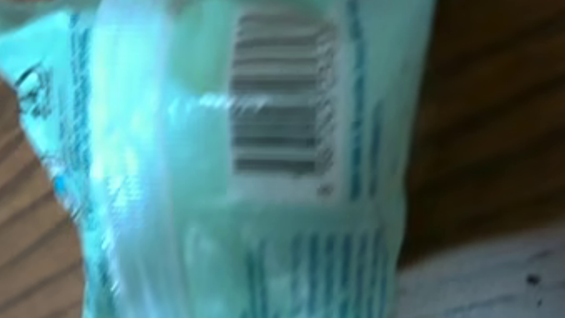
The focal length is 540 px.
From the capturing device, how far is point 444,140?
10.2 cm

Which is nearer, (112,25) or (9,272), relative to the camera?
(112,25)

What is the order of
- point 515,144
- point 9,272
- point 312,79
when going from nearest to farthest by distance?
point 312,79
point 515,144
point 9,272

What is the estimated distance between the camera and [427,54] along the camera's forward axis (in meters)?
0.098

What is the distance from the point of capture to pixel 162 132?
0.264ft

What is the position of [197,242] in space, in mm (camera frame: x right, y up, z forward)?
(-14, -13, 85)

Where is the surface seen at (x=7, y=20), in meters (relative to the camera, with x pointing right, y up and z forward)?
(-0.050, 0.025, 0.096)

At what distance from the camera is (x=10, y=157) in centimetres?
12.9

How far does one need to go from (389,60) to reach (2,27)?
67mm

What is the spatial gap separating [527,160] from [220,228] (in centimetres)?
5.6

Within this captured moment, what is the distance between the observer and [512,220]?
10.4 cm

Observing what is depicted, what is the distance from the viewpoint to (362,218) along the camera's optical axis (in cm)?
8.4

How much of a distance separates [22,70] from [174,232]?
1.53 inches

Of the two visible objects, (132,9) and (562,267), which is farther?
(562,267)

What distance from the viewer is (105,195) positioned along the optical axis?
86 mm

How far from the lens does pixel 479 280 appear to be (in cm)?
10.9

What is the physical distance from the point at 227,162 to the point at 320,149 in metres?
0.014

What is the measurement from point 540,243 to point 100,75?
8.4 centimetres

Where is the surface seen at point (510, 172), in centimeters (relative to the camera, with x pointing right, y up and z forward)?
(4.0, -0.3, 10.1)

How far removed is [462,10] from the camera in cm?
9.4

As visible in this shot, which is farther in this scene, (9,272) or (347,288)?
(9,272)

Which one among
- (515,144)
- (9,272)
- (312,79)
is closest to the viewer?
(312,79)

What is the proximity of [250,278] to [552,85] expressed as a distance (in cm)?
5.9
